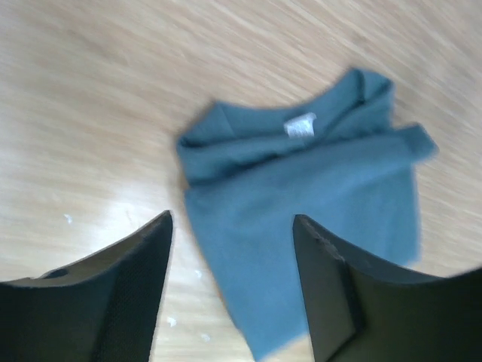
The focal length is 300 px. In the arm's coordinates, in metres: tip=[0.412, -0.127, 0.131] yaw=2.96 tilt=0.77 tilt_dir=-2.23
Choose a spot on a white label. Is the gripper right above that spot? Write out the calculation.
White label: pixel (300, 126)
Where the gripper would land: (180, 177)
Gap right in the image: about 0.113 m
Gap up in the image: about 0.042 m
Image right, in the arm's axes = (cos(yaw), sin(yaw)) = (cos(2.96), sin(2.96)) = (-0.984, 0.181)
Image up, in the arm's axes = (-sin(yaw), cos(yaw)) = (-0.181, -0.984)
Move = gap right * image right + gap up * image up = 0.113 * (-0.984, 0.181) + 0.042 * (-0.181, -0.984) = (-0.119, -0.021) m
Goal = tip + move = (0.412, -0.127) + (-0.119, -0.021) = (0.293, -0.148) m
Distance to move = sqrt((-0.119)^2 + (-0.021)^2) = 0.121 m
Lined up (within 0.02 m)? 0.121 >= 0.02, so no
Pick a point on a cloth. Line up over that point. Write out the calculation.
Cloth: pixel (342, 173)
Where the gripper would land: (180, 177)
Gap right in the image: about 0.152 m
Gap up in the image: about -0.003 m
Image right, in the arm's axes = (cos(yaw), sin(yaw)) = (cos(2.96), sin(2.96)) = (-0.984, 0.181)
Image up, in the arm's axes = (-sin(yaw), cos(yaw)) = (-0.181, -0.984)
Move = gap right * image right + gap up * image up = 0.152 * (-0.984, 0.181) + (-0.003) * (-0.181, -0.984) = (-0.149, 0.030) m
Goal = tip + move = (0.412, -0.127) + (-0.149, 0.030) = (0.263, -0.097) m
Distance to move = sqrt((-0.149)^2 + 0.030^2) = 0.152 m
Already lined up (within 0.02 m)? 0.152 >= 0.02, so no
